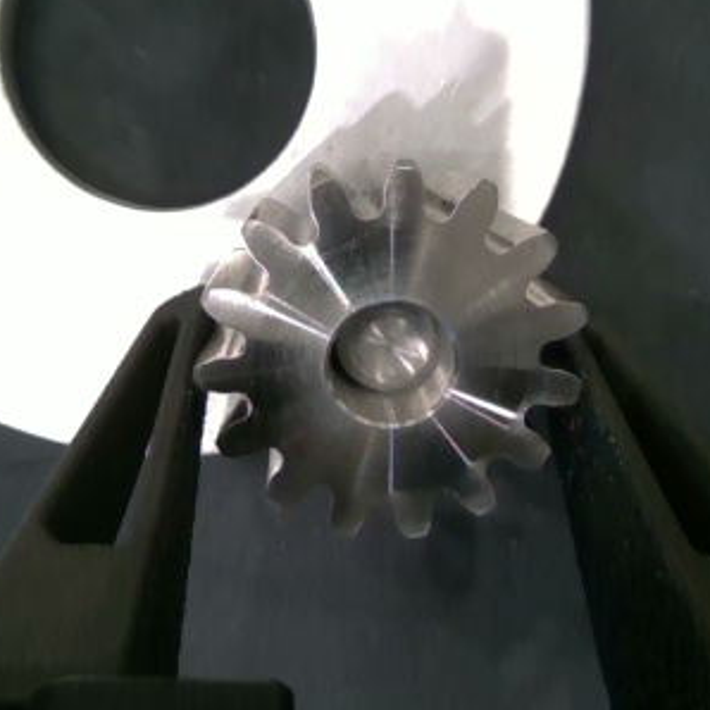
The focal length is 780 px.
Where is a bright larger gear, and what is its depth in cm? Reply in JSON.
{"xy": [384, 306], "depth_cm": 9.8}
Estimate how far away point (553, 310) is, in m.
0.101
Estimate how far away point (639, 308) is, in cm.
15.0
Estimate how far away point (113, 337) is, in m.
0.137
